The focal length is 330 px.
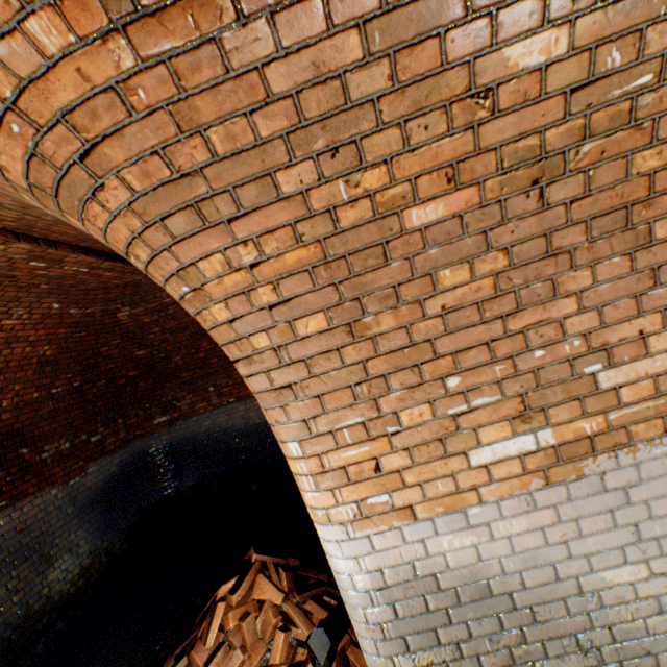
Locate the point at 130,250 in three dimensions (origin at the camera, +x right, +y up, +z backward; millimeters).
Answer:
(-845, 345, -1390)

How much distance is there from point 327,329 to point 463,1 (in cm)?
113

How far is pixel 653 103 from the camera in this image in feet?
3.79

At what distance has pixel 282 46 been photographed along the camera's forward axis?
3.16 ft

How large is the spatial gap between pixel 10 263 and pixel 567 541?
4.56m

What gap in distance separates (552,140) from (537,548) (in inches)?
69.0

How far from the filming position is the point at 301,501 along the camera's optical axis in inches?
248

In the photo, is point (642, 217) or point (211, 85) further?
point (642, 217)

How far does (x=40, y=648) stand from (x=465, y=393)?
6.17 meters

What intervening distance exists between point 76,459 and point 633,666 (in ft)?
22.4

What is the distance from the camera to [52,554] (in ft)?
15.4

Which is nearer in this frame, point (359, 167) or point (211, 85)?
point (211, 85)

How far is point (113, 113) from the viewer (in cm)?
101

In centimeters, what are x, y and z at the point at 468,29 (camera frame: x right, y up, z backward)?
(40, 91, -100)

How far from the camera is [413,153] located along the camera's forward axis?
46.2 inches

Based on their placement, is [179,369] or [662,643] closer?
[662,643]

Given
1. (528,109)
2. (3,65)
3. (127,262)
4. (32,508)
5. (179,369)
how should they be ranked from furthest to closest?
(179,369) → (32,508) → (127,262) → (528,109) → (3,65)

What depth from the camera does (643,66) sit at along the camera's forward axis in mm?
1097

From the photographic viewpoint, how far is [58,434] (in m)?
5.24

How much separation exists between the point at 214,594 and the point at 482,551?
9.91ft

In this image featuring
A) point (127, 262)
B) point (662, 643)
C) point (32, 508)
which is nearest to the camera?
point (662, 643)

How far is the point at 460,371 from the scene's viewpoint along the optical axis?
1486mm

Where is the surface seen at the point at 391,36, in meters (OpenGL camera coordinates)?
(0.17, 0.87, -0.98)
